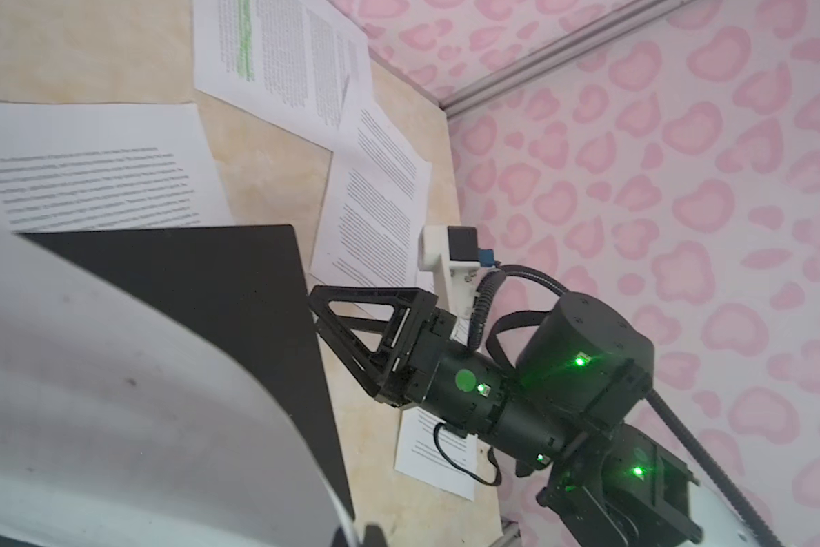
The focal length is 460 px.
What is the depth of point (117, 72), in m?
0.381
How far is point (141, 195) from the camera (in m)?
0.377
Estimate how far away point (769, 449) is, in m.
0.616
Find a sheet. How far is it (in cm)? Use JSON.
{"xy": [103, 164], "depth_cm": 35.8}
